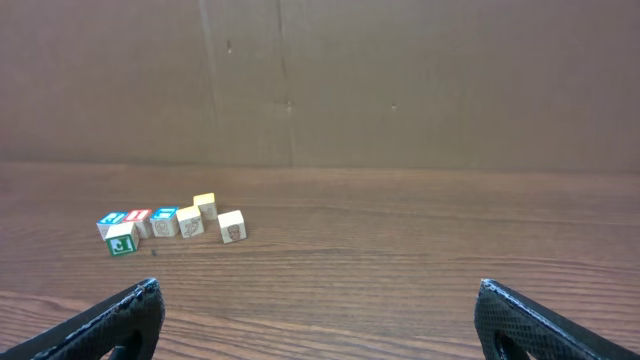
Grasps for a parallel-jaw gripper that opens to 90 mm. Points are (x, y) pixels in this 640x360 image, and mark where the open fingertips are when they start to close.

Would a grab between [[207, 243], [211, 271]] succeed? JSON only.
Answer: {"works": false, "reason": "misses"}

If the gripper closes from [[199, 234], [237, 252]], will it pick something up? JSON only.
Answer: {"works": false, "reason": "slips"}

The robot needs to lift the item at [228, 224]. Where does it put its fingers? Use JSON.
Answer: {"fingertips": [[214, 237], [252, 227]]}

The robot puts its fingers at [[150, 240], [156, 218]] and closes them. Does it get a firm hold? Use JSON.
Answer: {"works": true}

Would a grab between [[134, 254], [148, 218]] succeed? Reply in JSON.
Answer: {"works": true}

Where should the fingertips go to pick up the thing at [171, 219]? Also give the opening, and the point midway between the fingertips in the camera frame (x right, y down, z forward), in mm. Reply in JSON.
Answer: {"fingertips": [[94, 253], [154, 238]], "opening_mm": 72, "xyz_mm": [-255, 89, 428]}

